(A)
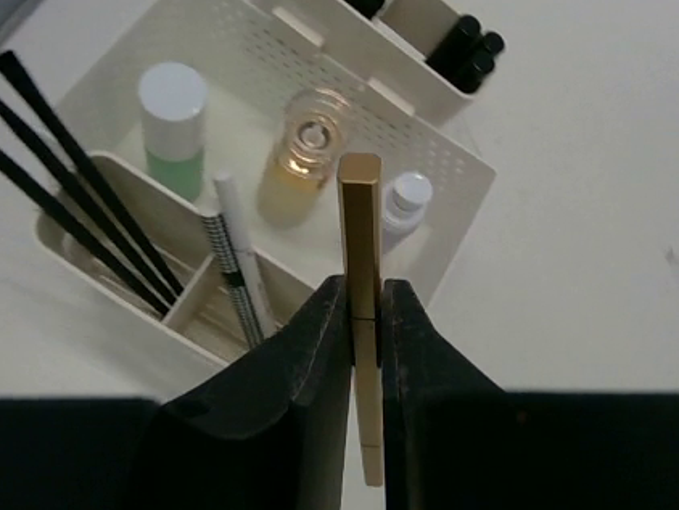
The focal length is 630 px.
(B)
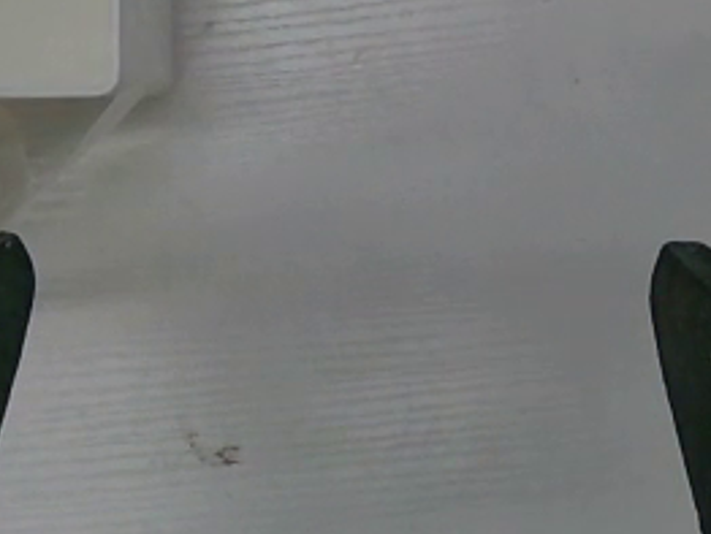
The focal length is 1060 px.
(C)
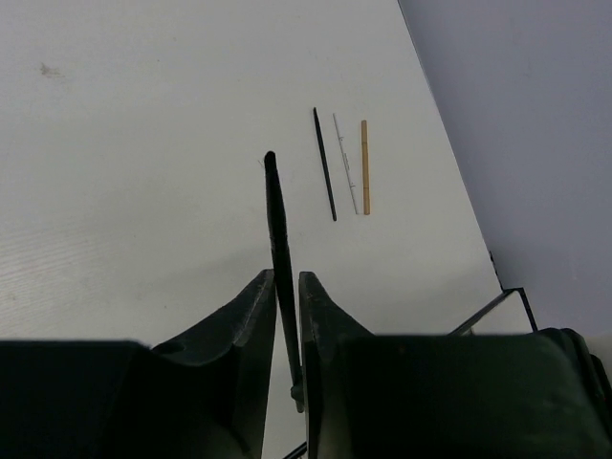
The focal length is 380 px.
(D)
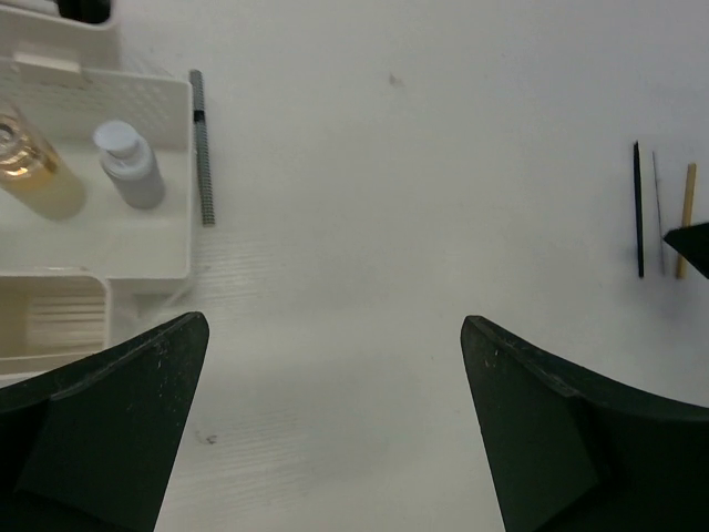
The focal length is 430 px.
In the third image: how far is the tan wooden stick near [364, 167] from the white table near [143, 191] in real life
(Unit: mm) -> It's about 316 mm.
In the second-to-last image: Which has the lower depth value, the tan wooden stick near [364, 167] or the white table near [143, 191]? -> The closer one is the white table.
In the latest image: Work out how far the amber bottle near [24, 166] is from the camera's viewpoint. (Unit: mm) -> Estimated at 228 mm.
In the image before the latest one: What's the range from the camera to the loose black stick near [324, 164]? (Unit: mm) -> That's 510 mm.
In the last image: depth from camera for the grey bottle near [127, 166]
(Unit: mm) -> The grey bottle near [127, 166] sits about 246 mm away.
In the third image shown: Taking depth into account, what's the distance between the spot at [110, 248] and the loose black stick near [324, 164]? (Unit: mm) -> My estimate is 288 mm.
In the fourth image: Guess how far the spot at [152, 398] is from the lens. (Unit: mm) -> The depth is 109 mm.
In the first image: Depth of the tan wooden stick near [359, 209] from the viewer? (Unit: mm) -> 119 mm from the camera.
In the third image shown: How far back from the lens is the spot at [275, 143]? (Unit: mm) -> I'd estimate 473 mm.
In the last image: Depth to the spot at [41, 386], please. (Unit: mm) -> That's 83 mm.
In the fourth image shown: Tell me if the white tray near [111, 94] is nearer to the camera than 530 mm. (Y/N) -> Y
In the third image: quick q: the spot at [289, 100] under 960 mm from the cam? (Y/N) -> Y
